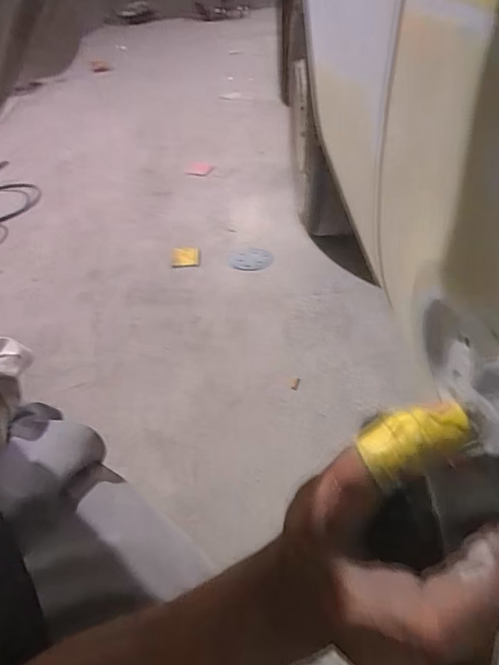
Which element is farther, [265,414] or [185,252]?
[185,252]

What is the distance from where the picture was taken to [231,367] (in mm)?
977

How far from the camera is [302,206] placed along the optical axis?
1.319 m

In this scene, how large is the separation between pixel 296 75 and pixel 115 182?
0.833 metres

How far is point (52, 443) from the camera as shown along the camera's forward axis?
45.6 centimetres

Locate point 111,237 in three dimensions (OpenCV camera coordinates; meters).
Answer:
(-0.422, -0.291, 1.407)

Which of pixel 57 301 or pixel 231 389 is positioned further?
pixel 57 301

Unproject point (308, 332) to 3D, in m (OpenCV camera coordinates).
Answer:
(0.135, 0.001, 1.054)

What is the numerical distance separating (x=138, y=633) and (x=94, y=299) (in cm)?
100.8

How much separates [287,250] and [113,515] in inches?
39.05

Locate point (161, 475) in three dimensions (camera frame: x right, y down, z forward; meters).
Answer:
(-0.150, 0.243, 0.782)

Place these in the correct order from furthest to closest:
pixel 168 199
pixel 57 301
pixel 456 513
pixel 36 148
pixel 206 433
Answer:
pixel 36 148 > pixel 168 199 > pixel 57 301 > pixel 206 433 > pixel 456 513

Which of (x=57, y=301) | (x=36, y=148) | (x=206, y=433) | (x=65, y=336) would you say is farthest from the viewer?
(x=36, y=148)

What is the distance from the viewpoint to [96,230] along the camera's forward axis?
4.730 ft

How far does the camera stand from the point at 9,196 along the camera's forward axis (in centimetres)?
166.1

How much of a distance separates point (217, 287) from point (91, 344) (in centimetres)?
35.3

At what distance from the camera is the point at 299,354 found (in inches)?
39.52

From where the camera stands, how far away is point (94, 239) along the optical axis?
4.669 feet

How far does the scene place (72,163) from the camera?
1828 mm

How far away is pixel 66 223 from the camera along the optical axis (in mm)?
1533

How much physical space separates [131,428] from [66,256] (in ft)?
2.431

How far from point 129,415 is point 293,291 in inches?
20.08
